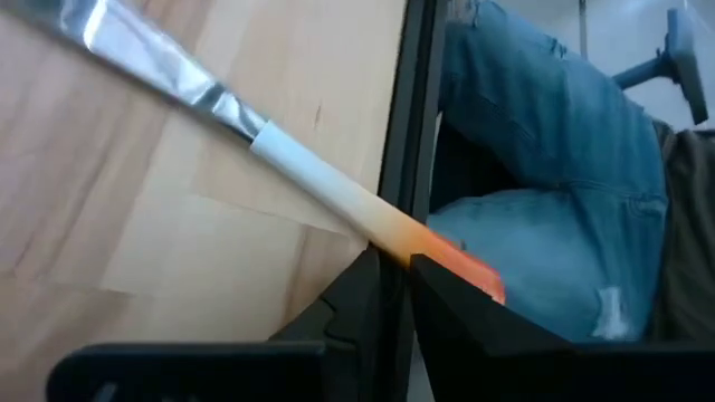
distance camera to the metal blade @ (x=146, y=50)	8.6 cm
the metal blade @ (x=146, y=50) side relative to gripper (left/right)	left
